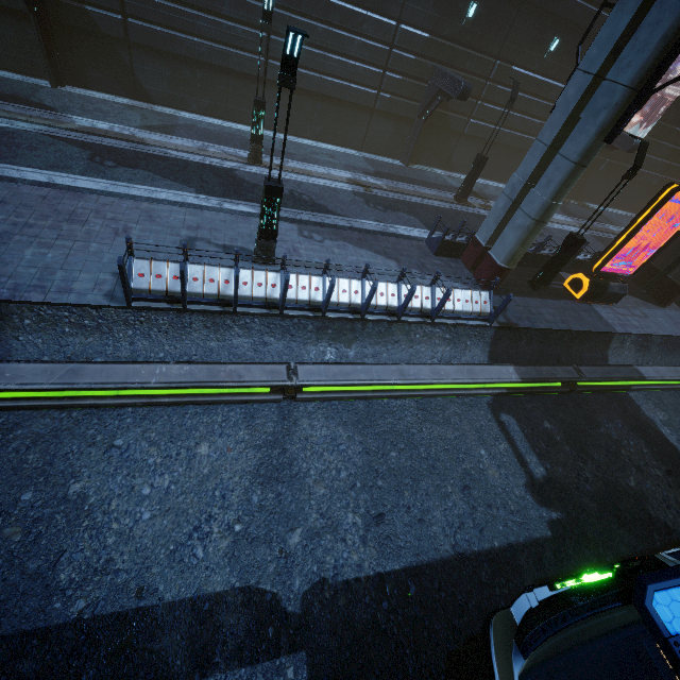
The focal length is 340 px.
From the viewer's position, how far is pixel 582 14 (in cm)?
1766

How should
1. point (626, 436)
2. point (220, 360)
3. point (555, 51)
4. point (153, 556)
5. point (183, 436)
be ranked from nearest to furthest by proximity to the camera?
point (153, 556), point (183, 436), point (220, 360), point (626, 436), point (555, 51)

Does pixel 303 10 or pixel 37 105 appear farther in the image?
pixel 303 10

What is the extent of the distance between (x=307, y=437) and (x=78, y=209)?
943 centimetres

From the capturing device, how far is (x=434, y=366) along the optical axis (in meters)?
10.0

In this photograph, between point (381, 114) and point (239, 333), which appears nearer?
point (239, 333)

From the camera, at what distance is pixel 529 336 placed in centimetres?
1234

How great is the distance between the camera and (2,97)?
13.4 metres

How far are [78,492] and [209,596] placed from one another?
3078mm

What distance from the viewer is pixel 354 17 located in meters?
16.0

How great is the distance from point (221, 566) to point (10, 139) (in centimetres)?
1515

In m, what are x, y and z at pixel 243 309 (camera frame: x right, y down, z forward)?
(-2.53, -0.80, 8.96)

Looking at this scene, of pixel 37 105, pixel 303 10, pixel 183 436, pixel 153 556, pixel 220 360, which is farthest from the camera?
pixel 303 10

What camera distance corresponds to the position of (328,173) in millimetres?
17016

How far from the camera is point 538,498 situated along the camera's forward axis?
875 cm

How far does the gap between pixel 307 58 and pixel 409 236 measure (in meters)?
10.7

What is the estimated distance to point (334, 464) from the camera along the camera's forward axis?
7.92m

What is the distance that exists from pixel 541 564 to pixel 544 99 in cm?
2482

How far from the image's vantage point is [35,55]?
15.0 meters

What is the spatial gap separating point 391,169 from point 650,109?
60.5ft

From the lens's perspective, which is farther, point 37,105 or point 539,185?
point 37,105

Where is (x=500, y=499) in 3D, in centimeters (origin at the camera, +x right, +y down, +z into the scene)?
(400, 398, 845)

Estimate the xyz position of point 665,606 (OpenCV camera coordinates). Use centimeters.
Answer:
(263, 215, 275)
